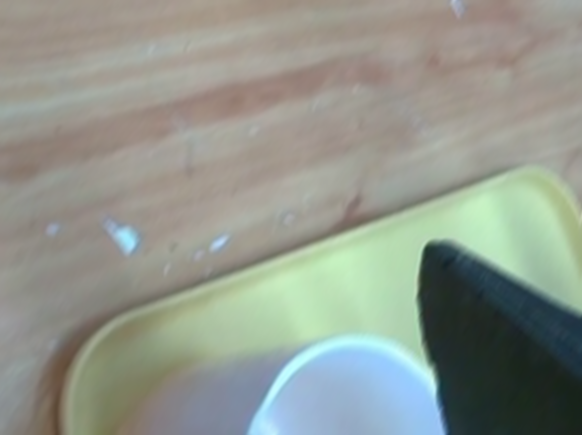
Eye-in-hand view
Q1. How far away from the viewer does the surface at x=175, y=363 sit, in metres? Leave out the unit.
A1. 0.304

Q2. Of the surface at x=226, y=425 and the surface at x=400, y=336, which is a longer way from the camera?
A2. surface at x=400, y=336

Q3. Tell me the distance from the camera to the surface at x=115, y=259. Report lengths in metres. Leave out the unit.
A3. 0.302

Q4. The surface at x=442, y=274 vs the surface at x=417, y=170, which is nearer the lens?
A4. surface at x=442, y=274

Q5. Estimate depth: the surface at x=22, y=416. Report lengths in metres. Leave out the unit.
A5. 0.269

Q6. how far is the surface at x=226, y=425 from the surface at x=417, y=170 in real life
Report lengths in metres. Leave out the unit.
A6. 0.217

